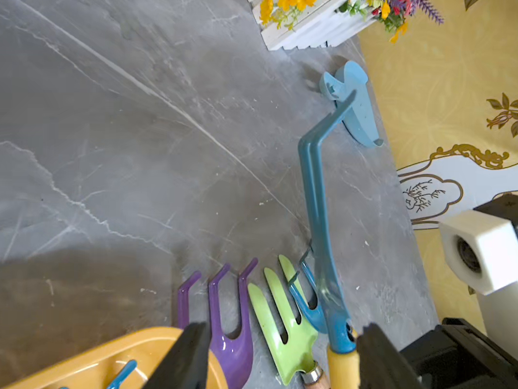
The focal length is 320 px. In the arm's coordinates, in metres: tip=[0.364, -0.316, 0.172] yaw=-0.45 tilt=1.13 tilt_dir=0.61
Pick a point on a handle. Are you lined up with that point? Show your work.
Handle: at (315, 379)
Where the gripper would land if lowered vertically: (83, 331)
Error right in the image ~ 0.209 m
Error up in the image ~ -0.041 m
Image right, in the arm's axes = (cos(yaw), sin(yaw)) = (cos(-0.45), sin(-0.45)) = (0.900, -0.435)
Image up, in the arm's axes = (-sin(yaw), cos(yaw)) = (0.435, 0.900)
Move = error right * image right + error up * image up = 0.209 * (0.900, -0.435) + (-0.041) * (0.435, 0.900) = (0.170, -0.128) m
Goal = tip + move = (0.364, -0.316) + (0.170, -0.128) = (0.534, -0.444) m
Distance to move = sqrt(0.170**2 + (-0.128)**2) = 0.213 m
Lined up (within 0.02 m)? 0.213 >= 0.02, so no
